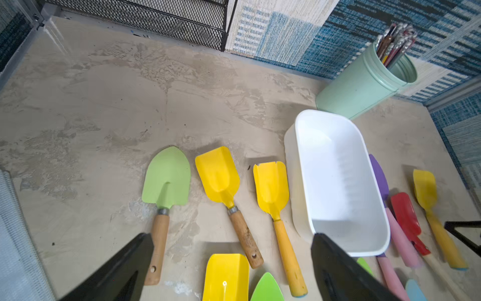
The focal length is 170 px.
| gap fingertips the white storage box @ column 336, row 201 | 353mm. |
| the yellow shovel @ column 214, row 163 side relative to gripper (left/right) | Left. |
| tool tip to the yellow shovel @ column 214, row 163 along axis | 188mm. |
